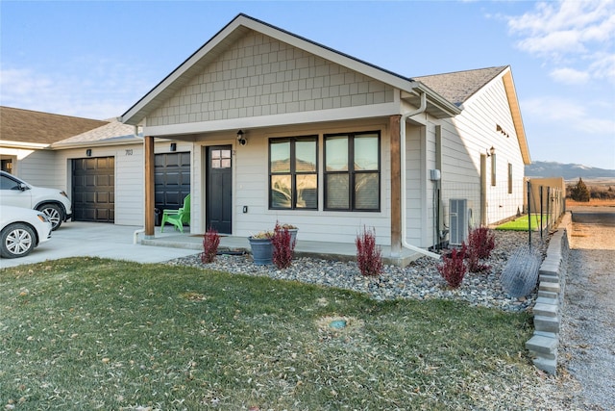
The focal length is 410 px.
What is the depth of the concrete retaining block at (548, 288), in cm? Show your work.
Edges: (538, 286), (560, 288)
Actual span ≈ 21.5 cm
Span in the image = √((560 - 538)² + (288 - 286)²) = 22 px
Depth = focal length × actual span / span in the image = 410 × 21.5 / 22 = 400.7 cm
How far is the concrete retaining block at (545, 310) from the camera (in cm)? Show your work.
Edges: (532, 309), (558, 311)
Actual span ≈ 22.6 cm
Span in the image = √((558 - 532)² + (311 - 309)²) = 26 px
Depth = focal length × actual span / span in the image = 410 × 22.6 / 26 = 356.4 cm
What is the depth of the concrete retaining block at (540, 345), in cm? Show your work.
Edges: (526, 342), (557, 348)
Actual span ≈ 24.9 cm
Span in the image = √((557 - 526)² + (348 - 342)²) = 32 px
Depth = focal length × actual span / span in the image = 410 × 24.9 / 32 = 319.0 cm
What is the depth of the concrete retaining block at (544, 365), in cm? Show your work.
Edges: (532, 360), (557, 365)
Actual span ≈ 18.7 cm
Span in the image = √((557 - 532)² + (365 - 360)²) = 25 px
Depth = focal length × actual span / span in the image = 410 × 18.7 / 25 = 306.7 cm
